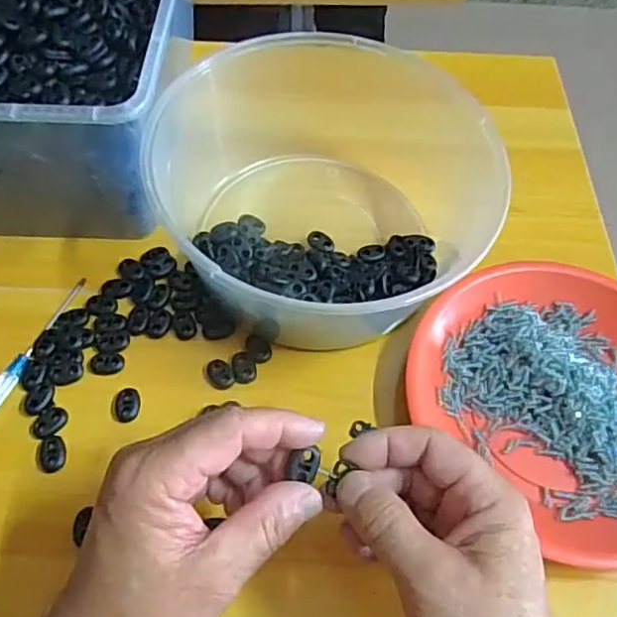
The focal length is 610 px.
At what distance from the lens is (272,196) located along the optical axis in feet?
1.571

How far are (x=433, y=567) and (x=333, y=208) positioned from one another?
0.294 meters

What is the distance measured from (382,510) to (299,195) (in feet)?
0.914

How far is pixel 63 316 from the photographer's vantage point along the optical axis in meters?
0.420

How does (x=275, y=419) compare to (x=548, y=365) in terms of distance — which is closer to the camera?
(x=275, y=419)

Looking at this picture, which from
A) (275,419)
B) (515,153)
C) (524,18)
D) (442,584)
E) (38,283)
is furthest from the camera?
(524,18)

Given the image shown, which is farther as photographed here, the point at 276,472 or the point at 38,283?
the point at 38,283

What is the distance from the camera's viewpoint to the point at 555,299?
431 millimetres

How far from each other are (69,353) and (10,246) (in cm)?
11.2

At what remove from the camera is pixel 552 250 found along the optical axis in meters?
0.490

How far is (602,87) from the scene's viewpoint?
1.473 m

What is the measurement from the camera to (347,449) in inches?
11.63

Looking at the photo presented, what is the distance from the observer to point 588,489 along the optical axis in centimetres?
37.2

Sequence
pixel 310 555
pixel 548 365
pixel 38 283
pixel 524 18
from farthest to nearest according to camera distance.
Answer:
pixel 524 18 → pixel 38 283 → pixel 548 365 → pixel 310 555

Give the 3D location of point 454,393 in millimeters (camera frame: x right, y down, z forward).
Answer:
(95, 55, 398)

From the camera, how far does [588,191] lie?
0.508 meters

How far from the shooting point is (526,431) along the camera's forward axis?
1.272ft

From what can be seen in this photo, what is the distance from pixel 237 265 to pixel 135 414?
117 millimetres

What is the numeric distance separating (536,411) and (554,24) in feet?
4.679

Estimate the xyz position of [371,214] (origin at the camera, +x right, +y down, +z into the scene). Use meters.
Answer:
(0.050, -0.074, 0.477)

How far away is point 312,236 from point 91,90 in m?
0.183

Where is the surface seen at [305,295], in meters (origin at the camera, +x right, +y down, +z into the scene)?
(-0.002, -0.009, 0.383)

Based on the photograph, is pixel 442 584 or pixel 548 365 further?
pixel 548 365
